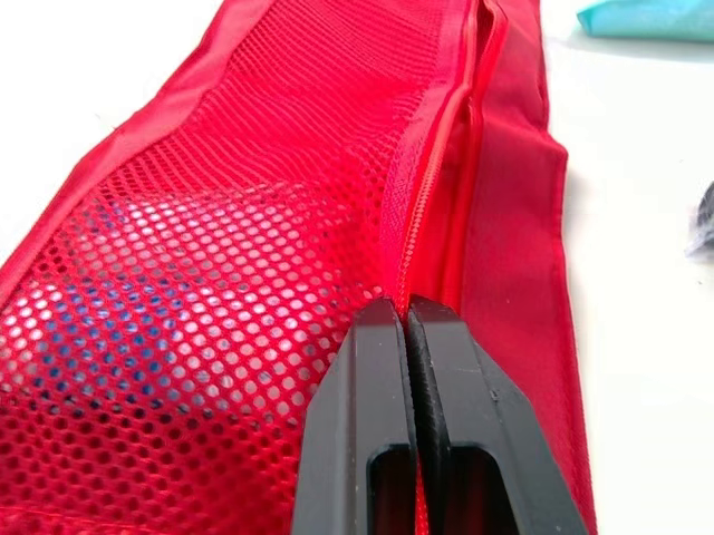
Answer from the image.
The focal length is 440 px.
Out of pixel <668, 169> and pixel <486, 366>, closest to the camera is pixel <486, 366>.
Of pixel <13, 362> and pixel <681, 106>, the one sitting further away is pixel <681, 106>.
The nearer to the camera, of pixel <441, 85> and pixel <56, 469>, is pixel <56, 469>.
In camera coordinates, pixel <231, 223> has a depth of 128 millimetres.
